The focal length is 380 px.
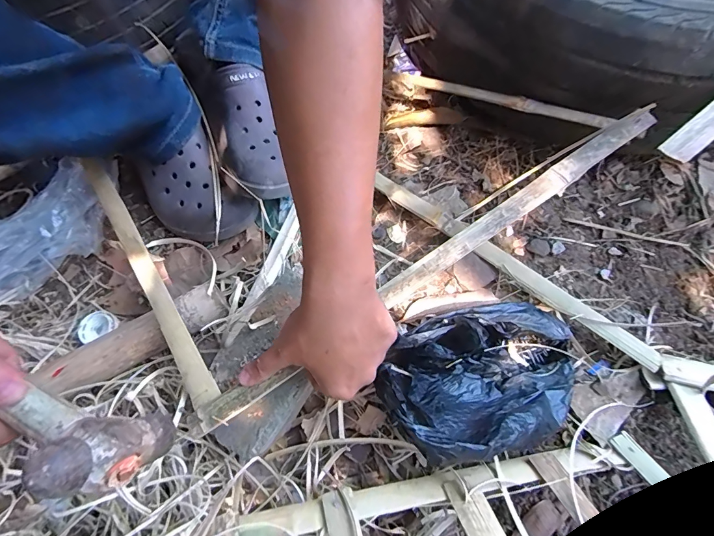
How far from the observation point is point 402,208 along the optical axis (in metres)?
0.474

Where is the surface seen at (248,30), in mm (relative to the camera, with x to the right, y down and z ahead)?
(-125, -273, 436)

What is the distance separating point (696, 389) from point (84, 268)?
70.2 centimetres

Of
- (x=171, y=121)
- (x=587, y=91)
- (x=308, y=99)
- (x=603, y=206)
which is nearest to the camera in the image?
(x=308, y=99)

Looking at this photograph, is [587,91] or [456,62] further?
[456,62]

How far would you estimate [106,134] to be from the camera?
1.101ft

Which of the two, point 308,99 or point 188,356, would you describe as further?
point 188,356

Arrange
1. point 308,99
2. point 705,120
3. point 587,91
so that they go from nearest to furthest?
point 308,99, point 705,120, point 587,91

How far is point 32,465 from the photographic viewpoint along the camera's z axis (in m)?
0.176

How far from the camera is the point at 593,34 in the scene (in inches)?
13.31

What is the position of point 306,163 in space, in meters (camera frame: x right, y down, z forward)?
(-0.032, -0.066, 0.239)

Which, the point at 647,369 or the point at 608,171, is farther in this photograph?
the point at 608,171

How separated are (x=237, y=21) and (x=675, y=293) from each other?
607 mm

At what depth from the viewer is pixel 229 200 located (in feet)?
1.455

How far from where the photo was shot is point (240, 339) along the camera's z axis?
0.367 m

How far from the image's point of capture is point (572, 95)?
0.379 meters

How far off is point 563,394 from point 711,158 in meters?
0.392

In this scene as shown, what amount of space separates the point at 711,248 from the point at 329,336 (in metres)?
0.502

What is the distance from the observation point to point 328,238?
0.814 feet

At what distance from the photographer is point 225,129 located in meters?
0.432

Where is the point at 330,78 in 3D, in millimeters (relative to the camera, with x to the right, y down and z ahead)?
(-16, -109, 217)

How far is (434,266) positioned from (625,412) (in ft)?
0.906

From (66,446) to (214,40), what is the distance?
0.424 m
